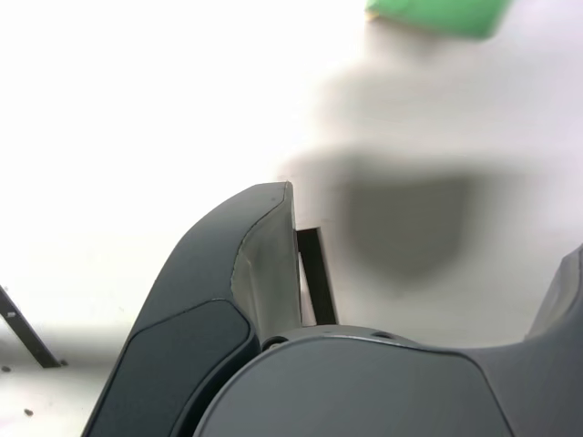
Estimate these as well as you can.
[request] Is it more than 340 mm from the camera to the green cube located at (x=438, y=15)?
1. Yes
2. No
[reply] 2.
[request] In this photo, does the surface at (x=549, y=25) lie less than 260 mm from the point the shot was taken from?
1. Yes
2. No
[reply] 1.
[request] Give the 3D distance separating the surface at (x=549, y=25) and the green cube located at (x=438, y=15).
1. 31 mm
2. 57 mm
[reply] 2.
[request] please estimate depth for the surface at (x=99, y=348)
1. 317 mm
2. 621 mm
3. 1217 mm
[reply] 1.
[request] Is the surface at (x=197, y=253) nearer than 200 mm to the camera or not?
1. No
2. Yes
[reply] 2.
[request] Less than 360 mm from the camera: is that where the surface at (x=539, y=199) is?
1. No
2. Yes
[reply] 2.
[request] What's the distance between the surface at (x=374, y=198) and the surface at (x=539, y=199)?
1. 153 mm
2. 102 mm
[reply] 2.
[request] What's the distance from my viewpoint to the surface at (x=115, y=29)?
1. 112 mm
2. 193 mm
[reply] 2.
